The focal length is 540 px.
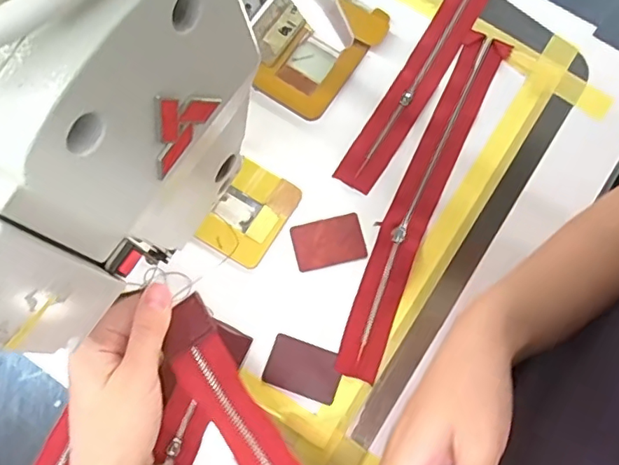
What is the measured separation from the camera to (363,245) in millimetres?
400

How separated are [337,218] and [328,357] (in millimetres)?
101

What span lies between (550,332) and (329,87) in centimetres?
24.0

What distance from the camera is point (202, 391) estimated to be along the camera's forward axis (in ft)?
0.983

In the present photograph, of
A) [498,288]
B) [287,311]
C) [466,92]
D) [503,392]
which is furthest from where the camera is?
[466,92]

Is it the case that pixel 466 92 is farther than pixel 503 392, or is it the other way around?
pixel 466 92

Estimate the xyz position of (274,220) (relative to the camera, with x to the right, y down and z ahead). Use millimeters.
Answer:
(-26, -8, 397)

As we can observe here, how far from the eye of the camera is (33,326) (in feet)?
0.679

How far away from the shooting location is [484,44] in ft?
1.459

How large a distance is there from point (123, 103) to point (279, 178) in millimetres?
243

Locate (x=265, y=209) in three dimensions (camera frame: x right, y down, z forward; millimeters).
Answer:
(-33, -17, 402)

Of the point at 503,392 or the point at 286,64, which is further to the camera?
the point at 286,64

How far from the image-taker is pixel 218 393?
0.299m

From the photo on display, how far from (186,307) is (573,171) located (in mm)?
311

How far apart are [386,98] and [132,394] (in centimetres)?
28.4

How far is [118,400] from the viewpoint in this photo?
287 mm

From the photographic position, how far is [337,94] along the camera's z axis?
42.8 centimetres

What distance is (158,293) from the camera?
0.304m

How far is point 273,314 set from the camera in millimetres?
386

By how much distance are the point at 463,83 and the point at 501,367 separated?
0.238m

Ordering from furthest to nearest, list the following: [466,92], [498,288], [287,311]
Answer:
1. [466,92]
2. [287,311]
3. [498,288]

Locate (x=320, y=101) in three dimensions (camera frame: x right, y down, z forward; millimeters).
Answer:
(9, -103, 426)

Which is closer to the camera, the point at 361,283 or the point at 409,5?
the point at 361,283
